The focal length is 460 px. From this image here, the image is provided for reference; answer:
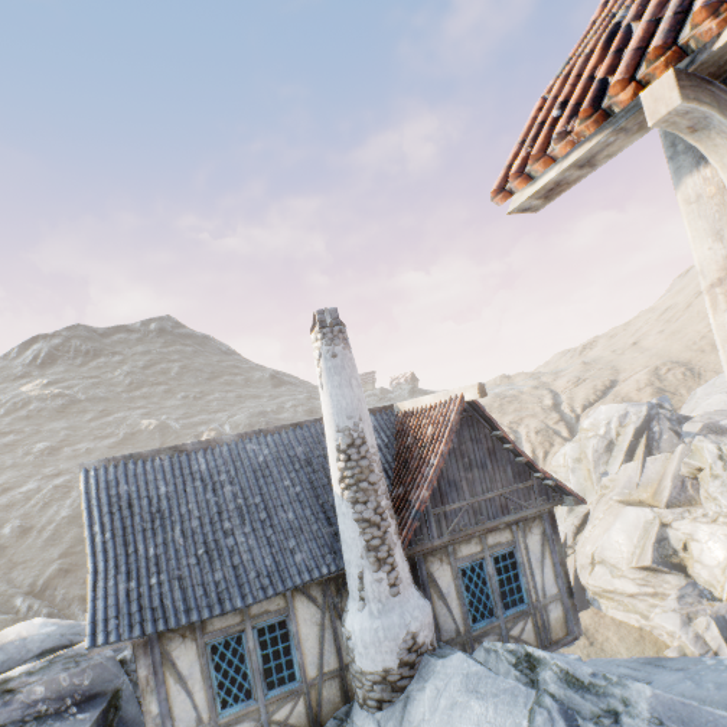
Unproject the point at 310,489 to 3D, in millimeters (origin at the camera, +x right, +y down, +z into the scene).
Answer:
(-1206, 2852, 10101)

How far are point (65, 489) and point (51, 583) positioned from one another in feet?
52.1

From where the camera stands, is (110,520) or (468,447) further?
(468,447)

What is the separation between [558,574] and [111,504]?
32.5 feet

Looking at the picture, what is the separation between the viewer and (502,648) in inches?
318

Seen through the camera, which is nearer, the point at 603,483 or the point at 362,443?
the point at 362,443

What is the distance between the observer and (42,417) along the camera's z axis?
66.2 meters

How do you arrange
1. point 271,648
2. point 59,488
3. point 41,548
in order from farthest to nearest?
point 59,488 → point 41,548 → point 271,648

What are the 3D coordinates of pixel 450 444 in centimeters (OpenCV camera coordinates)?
(177, 173, 962)

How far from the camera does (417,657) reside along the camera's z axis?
792 cm

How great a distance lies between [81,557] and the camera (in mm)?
33445

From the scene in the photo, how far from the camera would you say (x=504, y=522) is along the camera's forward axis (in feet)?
33.0

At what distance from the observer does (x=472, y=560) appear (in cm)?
975

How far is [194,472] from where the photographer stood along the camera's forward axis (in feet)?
32.5

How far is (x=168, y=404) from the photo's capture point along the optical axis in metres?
77.2

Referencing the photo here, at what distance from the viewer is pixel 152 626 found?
7218mm

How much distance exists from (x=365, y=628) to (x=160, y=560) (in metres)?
3.98

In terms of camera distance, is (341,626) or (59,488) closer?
(341,626)

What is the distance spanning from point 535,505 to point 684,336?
60.2m

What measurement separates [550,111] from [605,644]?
30551mm

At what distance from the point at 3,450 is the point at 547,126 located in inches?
2740

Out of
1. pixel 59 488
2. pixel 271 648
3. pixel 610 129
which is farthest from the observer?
pixel 59 488

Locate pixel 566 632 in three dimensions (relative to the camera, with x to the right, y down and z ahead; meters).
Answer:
(4.54, 6.11, 10.41)
